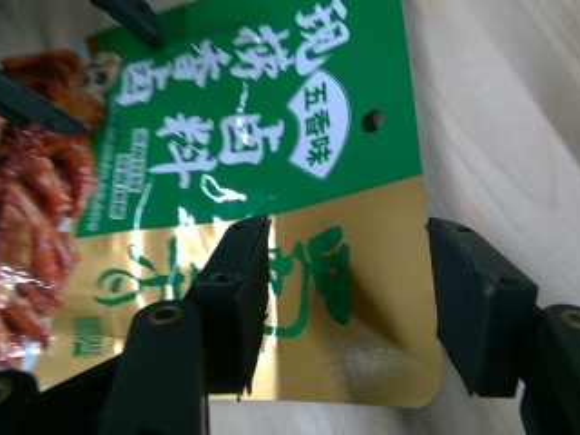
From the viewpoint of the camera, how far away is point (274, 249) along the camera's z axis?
131 mm

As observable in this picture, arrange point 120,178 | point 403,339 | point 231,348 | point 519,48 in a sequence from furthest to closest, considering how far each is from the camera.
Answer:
point 120,178 → point 519,48 → point 403,339 → point 231,348

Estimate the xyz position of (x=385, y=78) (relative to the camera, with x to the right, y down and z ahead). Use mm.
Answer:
(31, -44, 124)

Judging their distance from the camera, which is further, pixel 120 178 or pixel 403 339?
pixel 120 178

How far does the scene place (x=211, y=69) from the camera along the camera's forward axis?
0.157 metres

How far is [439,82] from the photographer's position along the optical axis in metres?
0.133

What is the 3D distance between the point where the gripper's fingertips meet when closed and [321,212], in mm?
15

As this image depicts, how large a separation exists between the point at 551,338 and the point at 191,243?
11.4 centimetres

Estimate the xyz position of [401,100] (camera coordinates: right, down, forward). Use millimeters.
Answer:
(34, -36, 119)

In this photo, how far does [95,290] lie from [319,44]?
124 millimetres

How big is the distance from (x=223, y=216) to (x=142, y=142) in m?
0.049

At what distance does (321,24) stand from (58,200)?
126mm

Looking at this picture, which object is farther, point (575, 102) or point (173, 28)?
point (173, 28)

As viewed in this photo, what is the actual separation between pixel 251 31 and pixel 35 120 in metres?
0.088

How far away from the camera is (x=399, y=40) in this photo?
0.412 feet

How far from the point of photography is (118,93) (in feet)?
0.560

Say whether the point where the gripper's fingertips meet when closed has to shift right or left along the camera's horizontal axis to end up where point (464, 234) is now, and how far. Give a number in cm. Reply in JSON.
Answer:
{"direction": "right", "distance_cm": 2.4}

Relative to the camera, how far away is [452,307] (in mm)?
80

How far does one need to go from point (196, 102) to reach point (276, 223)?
2.40 inches

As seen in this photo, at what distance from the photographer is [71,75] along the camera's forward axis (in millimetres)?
186

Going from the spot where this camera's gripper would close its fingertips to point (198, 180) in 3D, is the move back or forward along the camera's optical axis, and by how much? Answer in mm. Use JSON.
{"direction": "forward", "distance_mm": 36}

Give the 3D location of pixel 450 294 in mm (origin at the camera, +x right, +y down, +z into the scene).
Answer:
(34, 16, 81)

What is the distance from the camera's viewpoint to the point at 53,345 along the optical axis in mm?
155

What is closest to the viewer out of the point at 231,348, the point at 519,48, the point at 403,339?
the point at 231,348

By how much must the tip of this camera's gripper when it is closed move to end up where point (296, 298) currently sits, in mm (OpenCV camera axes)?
(-12, 19, 11)

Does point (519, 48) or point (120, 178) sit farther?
point (120, 178)

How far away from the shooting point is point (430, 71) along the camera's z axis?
135 mm
